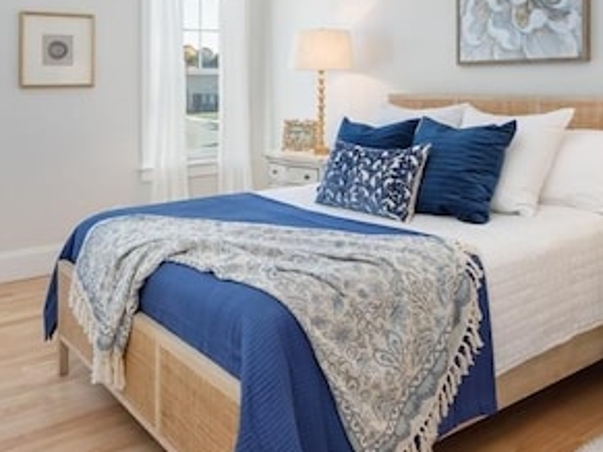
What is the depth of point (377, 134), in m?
3.11
